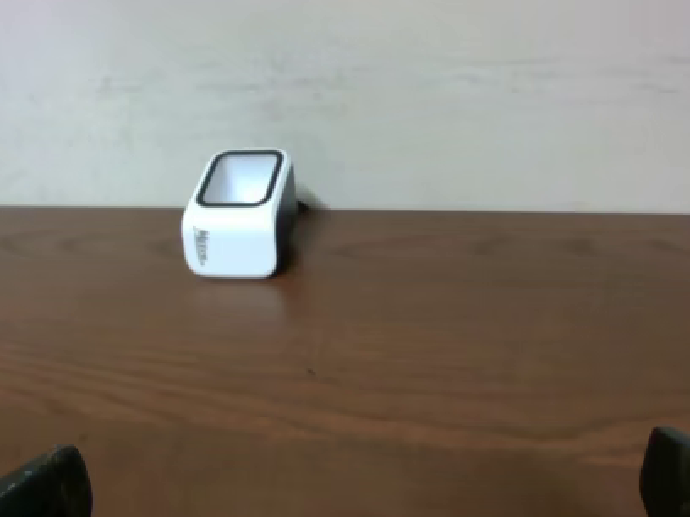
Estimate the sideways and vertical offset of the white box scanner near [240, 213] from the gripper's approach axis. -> Left 10.0cm, down 6.8cm.
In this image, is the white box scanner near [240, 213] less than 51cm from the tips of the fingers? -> Yes.
